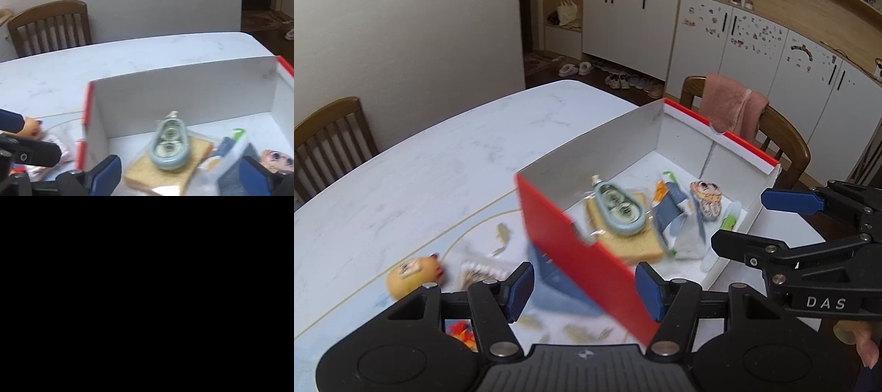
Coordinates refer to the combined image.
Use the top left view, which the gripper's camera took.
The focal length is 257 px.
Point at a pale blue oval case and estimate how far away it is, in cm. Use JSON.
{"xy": [170, 147], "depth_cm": 31.0}
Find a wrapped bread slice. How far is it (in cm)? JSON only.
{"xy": [159, 178], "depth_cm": 29.6}
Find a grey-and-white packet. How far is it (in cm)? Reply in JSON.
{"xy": [231, 167], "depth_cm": 26.2}
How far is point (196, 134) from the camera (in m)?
0.354
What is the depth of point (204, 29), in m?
1.428
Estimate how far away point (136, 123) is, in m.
0.379
